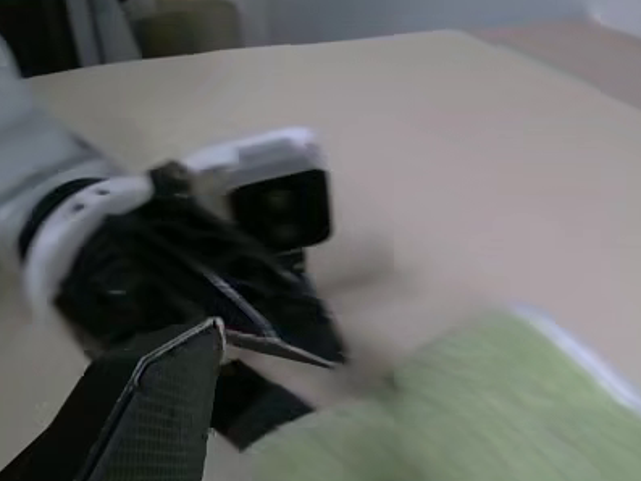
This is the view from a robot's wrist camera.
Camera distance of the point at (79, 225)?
205 mm
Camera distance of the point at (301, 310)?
173 mm
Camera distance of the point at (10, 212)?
226 mm
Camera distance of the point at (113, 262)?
196 mm
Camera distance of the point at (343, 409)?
228 mm
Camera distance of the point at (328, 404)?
235 mm
